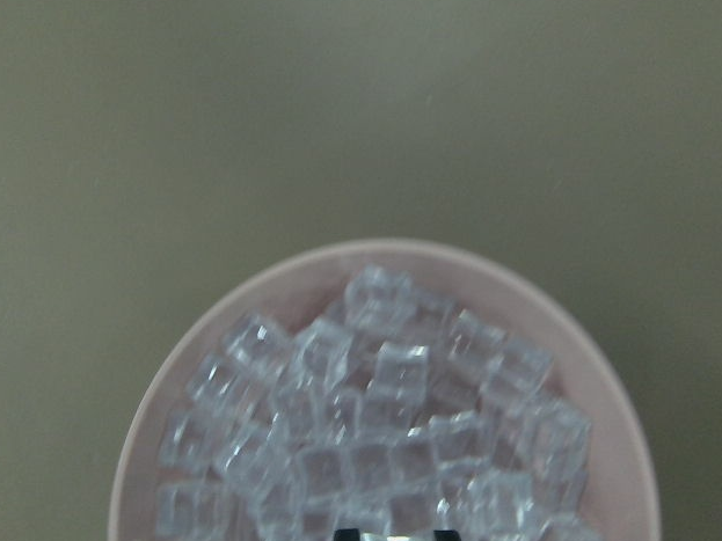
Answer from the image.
Q: Quick one: depth of the spot at column 180, row 311? No need to be exact. Spell it out.
A: Thirty-one centimetres.
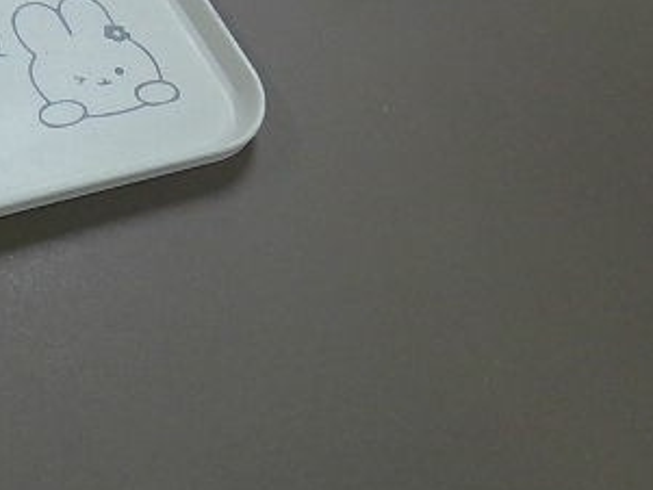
Q: Quick one: depth of the spot at column 478, row 311? No need to be exact. Spell it out.
A: Forty centimetres.
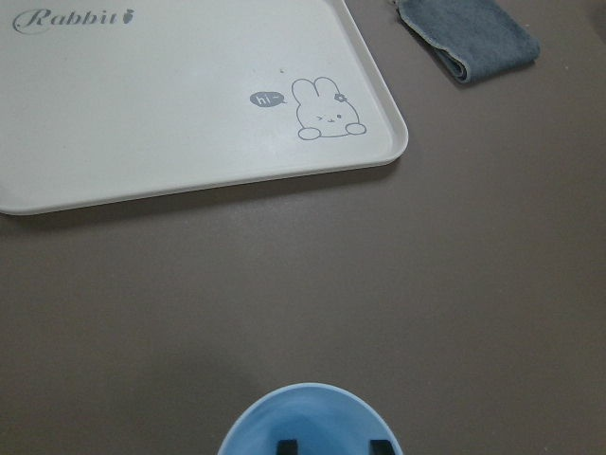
Q: Quick one: depth of the spot at column 282, row 211? No need to be exact. Spell it out.
A: Thirty-one centimetres.
